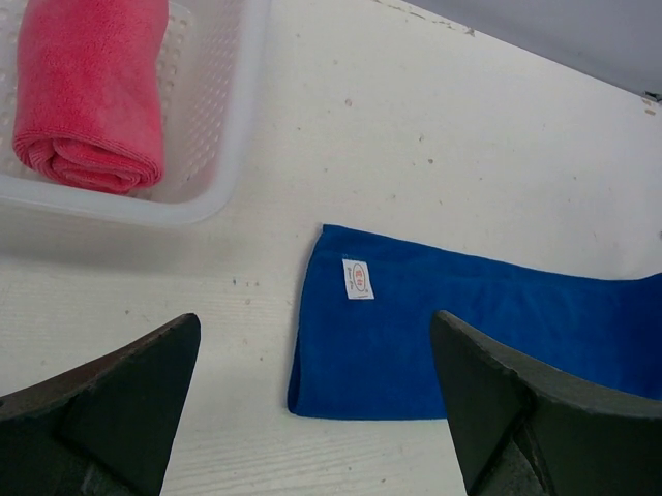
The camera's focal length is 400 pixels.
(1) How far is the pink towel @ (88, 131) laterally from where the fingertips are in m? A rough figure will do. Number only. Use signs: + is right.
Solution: -0.13
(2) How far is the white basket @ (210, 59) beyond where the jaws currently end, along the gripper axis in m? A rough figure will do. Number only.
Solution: 0.22
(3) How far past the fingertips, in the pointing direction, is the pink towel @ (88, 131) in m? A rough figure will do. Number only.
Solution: 0.11
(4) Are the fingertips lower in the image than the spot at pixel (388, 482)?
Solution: no
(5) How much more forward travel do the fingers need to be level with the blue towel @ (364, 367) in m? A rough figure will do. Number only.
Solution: 0.07
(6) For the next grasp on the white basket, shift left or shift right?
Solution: left
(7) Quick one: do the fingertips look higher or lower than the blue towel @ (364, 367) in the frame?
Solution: higher
